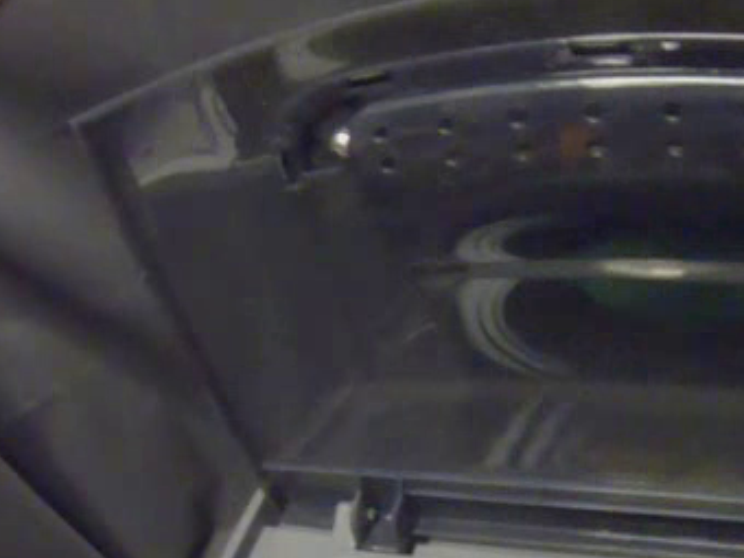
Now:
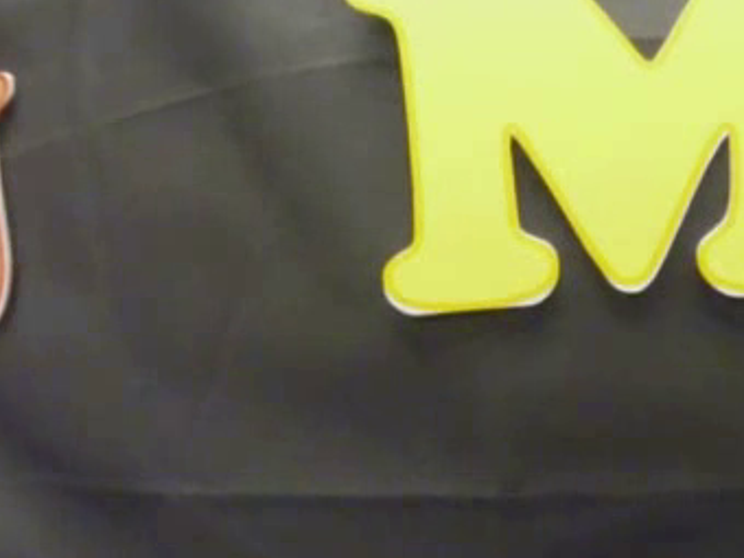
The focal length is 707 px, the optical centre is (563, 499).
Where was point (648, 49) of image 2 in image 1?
out of view
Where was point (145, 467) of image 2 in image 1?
[158, 61]
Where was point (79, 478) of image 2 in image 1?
[89, 102]
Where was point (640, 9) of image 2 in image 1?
out of view
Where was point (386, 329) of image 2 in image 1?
out of view
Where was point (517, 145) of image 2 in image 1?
out of view
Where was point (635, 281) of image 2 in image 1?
out of view
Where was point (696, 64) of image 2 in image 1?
out of view
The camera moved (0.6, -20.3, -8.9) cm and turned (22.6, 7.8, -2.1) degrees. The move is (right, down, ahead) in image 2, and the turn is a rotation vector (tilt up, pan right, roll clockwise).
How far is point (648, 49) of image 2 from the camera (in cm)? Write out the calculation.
In image 1: out of view, so can't triangulate
Depth by eye ≈ 34.7 cm
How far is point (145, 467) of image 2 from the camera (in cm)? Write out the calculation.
In image 1: (158, 61)
Lens distortion: too large to triangulate
Depth by eye ≈ 52.9 cm
